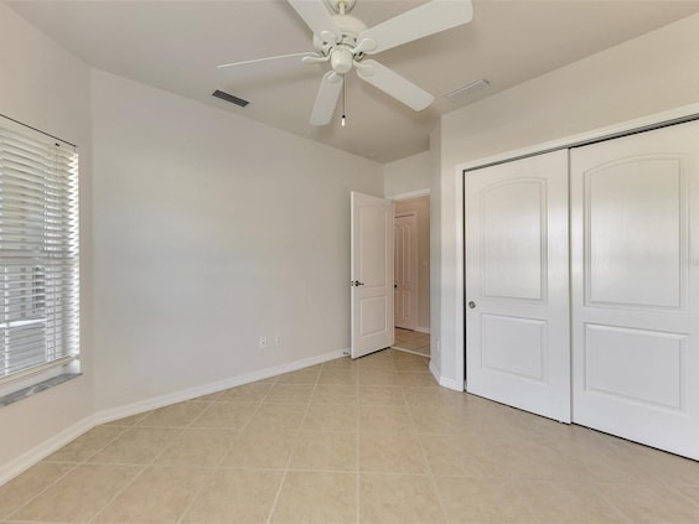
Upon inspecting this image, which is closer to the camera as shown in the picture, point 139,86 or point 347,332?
point 139,86

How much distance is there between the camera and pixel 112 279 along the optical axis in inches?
86.7

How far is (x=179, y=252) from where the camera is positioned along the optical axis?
8.32 feet

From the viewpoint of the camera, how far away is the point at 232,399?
261 centimetres

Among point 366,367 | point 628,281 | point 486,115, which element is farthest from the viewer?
point 366,367

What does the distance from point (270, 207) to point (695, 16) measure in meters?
3.26

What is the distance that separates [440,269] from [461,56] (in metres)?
1.77

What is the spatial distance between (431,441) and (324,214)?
8.41 feet

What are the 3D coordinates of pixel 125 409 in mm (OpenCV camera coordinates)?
(-1771, 1163, 2265)

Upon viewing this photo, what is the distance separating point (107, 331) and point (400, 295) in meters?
4.74

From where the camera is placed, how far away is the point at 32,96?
1751 millimetres

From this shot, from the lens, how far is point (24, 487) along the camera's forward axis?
5.00 feet

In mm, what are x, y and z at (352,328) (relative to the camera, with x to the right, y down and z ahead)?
(24, 832, 3736)

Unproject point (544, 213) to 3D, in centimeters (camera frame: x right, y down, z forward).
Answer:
(153, -38, 245)

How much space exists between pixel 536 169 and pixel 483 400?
6.55ft

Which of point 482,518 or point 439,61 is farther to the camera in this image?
point 439,61

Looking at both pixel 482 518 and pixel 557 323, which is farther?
pixel 557 323

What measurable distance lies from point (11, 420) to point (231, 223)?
1953 millimetres

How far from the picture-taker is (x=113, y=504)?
1.44 metres

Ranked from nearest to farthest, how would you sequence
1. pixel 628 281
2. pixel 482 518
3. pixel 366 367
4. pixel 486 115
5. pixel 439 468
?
pixel 482 518
pixel 439 468
pixel 628 281
pixel 486 115
pixel 366 367

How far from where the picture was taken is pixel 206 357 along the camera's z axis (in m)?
2.70

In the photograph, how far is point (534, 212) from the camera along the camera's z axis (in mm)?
2497

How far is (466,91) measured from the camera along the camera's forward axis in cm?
257
